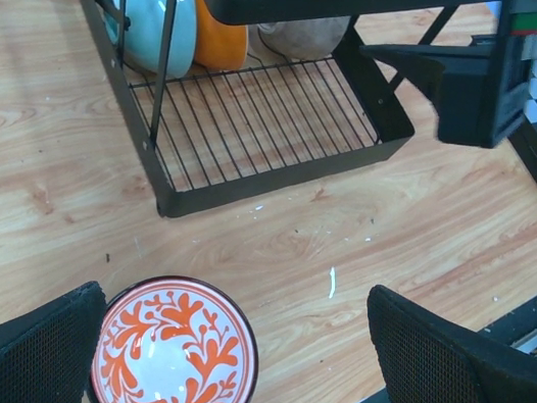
1. The orange leaf-print bowl at 176,358: still ahead of the fingertips after they advance 20 centimeters in the direction they face? True or false?
False.
2. Would a move to the left bring the gripper in line with the orange leaf-print bowl at 176,358? True or false?
True.
